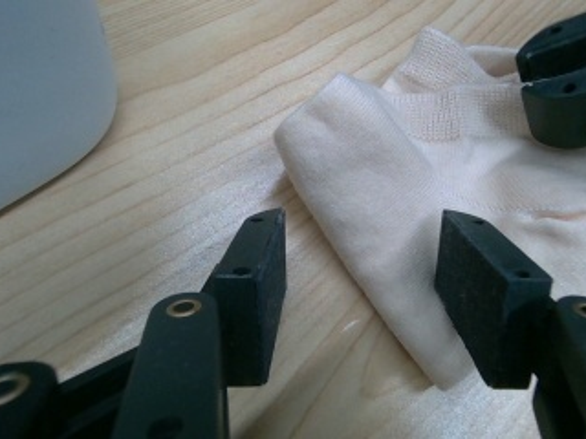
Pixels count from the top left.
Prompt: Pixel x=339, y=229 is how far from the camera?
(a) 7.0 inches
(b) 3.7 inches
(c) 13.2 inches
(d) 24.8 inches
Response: (b)

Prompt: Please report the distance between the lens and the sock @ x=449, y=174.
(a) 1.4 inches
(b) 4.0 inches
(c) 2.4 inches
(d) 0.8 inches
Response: (b)

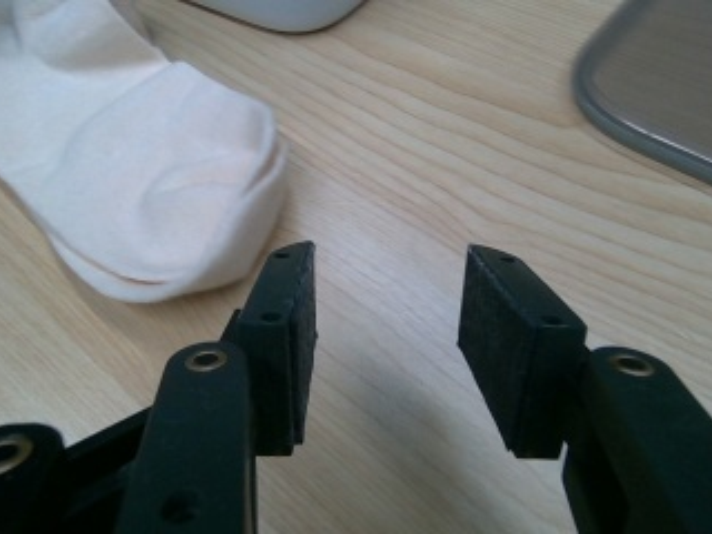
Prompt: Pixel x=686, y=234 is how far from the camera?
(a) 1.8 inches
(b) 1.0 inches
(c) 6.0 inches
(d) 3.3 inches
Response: (c)

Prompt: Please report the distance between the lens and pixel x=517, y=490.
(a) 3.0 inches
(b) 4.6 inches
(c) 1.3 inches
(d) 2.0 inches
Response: (b)

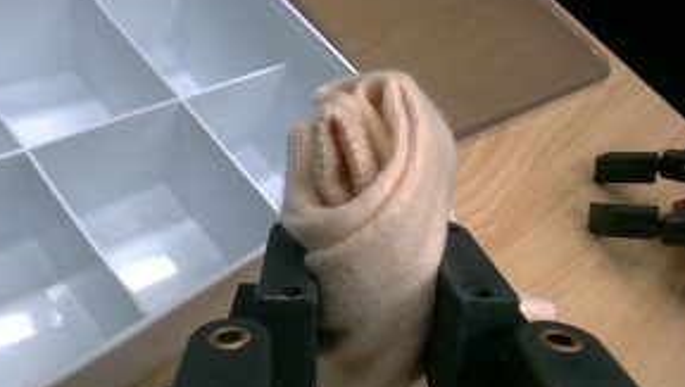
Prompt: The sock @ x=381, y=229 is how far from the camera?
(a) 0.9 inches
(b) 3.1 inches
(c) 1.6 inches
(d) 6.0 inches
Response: (b)

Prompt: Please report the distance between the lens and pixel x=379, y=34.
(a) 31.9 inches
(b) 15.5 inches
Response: (b)

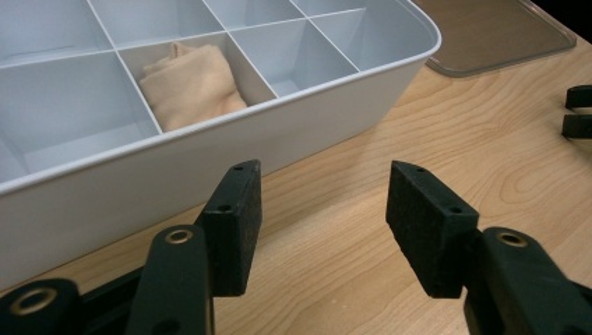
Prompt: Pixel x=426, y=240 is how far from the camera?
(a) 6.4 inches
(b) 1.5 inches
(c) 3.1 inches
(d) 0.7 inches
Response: (c)

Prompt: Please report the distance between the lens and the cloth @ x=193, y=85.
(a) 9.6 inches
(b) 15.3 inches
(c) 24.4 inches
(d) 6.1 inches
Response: (d)

